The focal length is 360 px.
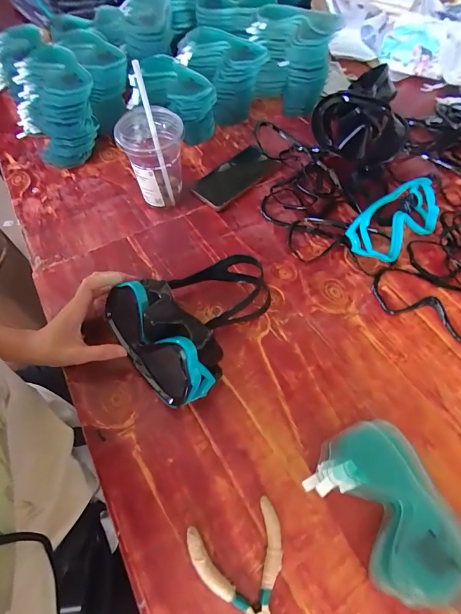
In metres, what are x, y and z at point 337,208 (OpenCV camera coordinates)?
(0.175, -0.161, 0.583)

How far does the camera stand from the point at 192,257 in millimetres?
548

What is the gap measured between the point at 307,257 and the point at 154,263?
0.760 feet

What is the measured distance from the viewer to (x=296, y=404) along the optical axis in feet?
1.442

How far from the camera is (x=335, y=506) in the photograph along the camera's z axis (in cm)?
38.8

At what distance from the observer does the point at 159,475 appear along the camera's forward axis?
0.401 meters

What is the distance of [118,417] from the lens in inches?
16.92

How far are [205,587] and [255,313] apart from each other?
0.309 m

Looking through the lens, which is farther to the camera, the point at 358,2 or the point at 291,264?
the point at 358,2

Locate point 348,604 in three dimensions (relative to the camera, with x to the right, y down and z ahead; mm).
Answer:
(114, 287, 344)

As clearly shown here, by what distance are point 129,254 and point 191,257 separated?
0.095 metres

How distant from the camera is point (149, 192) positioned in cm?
55.5

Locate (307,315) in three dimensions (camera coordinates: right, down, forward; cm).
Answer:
(10.8, 1.2, 49.8)

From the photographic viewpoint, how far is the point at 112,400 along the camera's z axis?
44.1 centimetres

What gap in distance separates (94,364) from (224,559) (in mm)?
269

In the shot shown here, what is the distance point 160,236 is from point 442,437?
46.9 cm

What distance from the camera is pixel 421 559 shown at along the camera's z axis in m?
0.326

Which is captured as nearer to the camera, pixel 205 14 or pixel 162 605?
pixel 162 605

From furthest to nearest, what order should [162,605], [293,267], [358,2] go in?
[358,2] → [293,267] → [162,605]

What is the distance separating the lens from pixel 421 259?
0.537 meters

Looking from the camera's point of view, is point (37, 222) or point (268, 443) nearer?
point (268, 443)

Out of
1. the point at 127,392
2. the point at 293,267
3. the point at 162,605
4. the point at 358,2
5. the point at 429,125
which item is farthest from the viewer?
the point at 358,2

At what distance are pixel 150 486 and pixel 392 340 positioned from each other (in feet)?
1.151
